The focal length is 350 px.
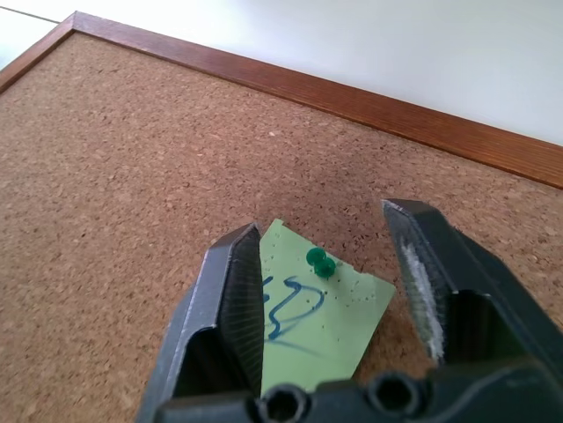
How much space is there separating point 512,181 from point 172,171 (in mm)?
144

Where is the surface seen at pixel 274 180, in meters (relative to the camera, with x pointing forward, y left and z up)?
(0.152, 0.002, 0.014)

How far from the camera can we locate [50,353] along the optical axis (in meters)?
0.128

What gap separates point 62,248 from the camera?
15.0 centimetres

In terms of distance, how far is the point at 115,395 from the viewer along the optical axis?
4.63 inches

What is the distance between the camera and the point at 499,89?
167 millimetres

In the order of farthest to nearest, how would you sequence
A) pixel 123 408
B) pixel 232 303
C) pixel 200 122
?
pixel 200 122 → pixel 123 408 → pixel 232 303

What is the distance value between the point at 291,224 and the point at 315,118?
0.058 metres

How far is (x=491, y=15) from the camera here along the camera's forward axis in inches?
7.61

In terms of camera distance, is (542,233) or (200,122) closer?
(542,233)

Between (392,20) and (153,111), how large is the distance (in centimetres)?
14.8

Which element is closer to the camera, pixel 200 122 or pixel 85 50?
pixel 200 122

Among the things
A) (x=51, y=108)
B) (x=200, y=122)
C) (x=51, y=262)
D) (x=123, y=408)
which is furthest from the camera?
(x=51, y=108)

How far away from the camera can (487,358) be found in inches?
2.62

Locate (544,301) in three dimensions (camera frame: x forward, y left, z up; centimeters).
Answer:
(11.1, -8.7, -3.0)

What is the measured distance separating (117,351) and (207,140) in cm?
10.0

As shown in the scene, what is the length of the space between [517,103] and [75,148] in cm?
22.1

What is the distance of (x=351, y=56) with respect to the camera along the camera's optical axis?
192mm

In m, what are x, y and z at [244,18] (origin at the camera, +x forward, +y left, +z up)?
(0.225, 0.022, 0.127)

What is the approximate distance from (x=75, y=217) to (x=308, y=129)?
0.379 ft

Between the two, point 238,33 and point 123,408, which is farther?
point 238,33

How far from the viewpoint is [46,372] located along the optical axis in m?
0.125

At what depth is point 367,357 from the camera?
0.113 m
